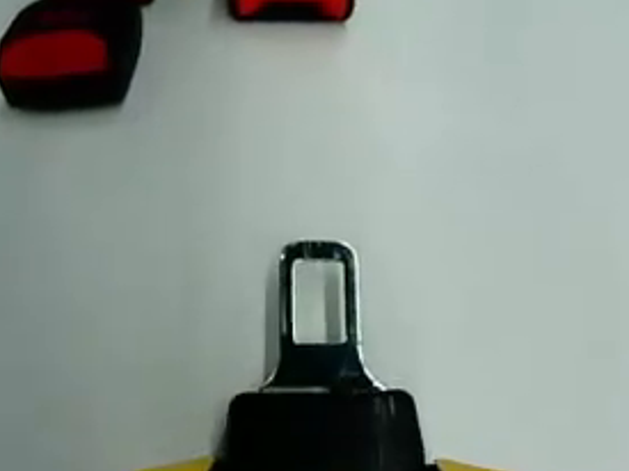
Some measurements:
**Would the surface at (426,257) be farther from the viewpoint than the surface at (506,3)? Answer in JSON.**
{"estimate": false}

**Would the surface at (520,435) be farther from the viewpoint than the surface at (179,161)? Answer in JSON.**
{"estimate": false}

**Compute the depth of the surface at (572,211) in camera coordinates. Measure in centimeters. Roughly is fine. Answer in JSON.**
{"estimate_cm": 17}

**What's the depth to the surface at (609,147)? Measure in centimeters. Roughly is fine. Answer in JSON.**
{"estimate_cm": 18}

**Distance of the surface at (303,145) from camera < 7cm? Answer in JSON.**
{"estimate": false}

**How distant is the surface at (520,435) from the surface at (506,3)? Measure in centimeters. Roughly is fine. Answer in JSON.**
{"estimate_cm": 20}

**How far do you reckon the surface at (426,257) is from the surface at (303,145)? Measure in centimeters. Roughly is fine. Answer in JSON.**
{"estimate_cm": 6}

